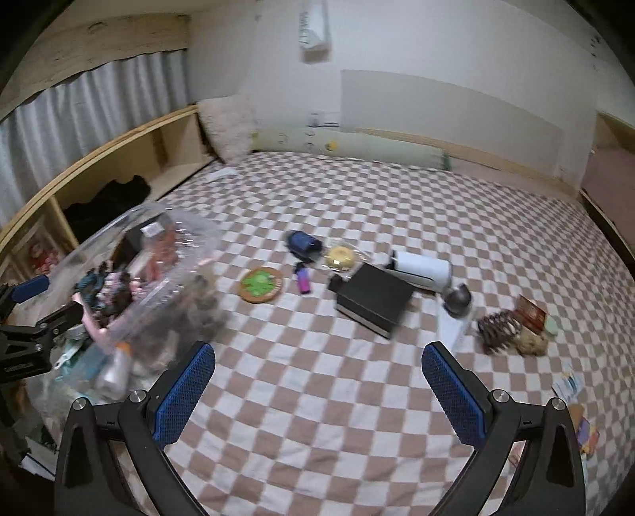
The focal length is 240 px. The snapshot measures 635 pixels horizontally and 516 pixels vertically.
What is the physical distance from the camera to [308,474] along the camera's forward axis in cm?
24.2

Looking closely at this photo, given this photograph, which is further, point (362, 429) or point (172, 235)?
point (172, 235)

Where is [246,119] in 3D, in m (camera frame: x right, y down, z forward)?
(-0.348, -0.725, 0.959)

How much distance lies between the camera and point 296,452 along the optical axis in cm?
26.7

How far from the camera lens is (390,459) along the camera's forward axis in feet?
0.822

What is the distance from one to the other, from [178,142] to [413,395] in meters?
1.280

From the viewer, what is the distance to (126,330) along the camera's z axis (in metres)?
0.205

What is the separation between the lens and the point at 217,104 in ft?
2.653

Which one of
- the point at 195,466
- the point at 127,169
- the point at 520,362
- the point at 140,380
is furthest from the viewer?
the point at 127,169

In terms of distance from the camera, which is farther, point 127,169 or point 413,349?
point 127,169

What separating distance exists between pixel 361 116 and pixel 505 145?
729 millimetres

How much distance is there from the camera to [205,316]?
0.386m

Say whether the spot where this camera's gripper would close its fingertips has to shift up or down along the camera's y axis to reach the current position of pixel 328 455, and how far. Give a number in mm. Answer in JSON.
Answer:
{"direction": "down", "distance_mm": 208}

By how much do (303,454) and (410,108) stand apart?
1.240m

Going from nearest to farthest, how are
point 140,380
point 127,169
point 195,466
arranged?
point 195,466
point 140,380
point 127,169

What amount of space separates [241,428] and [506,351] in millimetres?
478

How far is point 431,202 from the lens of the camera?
726 mm

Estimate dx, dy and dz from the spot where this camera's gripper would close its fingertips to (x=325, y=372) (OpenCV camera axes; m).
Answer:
(0.007, 0.117, 0.230)

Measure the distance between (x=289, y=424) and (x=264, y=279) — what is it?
0.983 ft

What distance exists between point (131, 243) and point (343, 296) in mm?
359

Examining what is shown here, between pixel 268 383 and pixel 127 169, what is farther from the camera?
pixel 127 169

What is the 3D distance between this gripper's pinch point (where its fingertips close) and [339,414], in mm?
243

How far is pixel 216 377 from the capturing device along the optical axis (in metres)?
0.351

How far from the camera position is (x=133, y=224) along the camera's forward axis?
38.6cm

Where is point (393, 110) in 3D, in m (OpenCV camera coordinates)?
(0.337, -0.745, 0.905)

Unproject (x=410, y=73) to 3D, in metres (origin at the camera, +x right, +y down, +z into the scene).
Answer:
(0.398, -0.872, 0.750)

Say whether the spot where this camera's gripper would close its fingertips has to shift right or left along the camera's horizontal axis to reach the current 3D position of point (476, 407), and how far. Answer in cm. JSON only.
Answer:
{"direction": "right", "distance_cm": 5.1}
